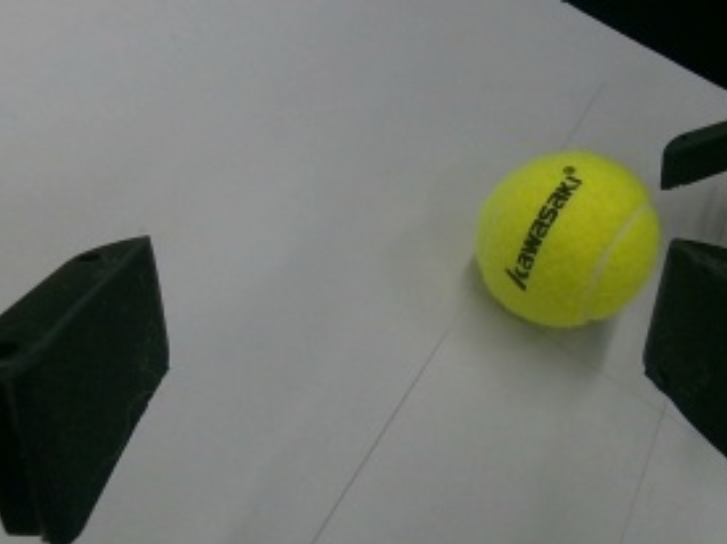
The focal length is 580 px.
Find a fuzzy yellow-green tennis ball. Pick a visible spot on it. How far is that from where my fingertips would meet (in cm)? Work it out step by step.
Where the fingertips would meet: pixel (395, 292), depth ≈ 10.8 cm
Fuzzy yellow-green tennis ball: pixel (567, 241), depth ≈ 19.3 cm
Forward = object depth − fingertip depth = 19.3 − 10.8 = 8.5 cm
Right of the fingertips ≈ 6.2 cm
Down from the fingertips ≈ -2.1 cm
Straight-line distance = √(forward² + right² + down²) = √(8.5² + 6.2² + (-2.1)²) = 10.7 cm
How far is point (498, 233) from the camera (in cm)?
20.8
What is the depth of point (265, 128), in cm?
26.3
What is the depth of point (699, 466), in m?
0.228
